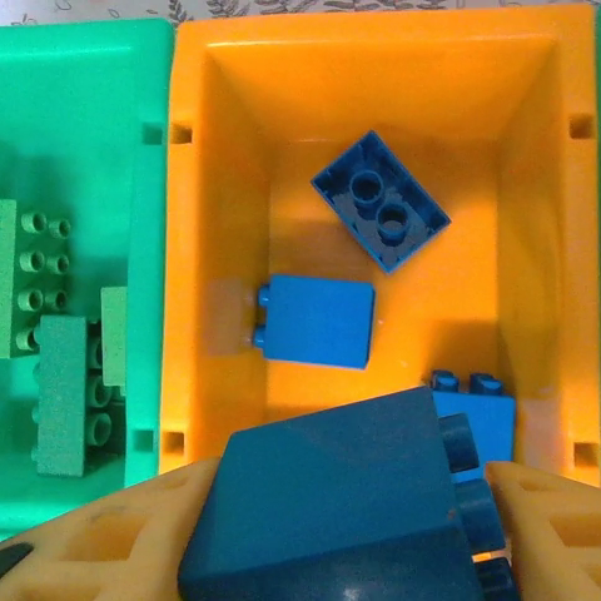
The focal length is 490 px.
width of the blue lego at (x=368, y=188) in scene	1.2 inches
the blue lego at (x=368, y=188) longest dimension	1.8 inches
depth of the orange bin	6.7 inches
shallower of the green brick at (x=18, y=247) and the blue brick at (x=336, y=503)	the blue brick
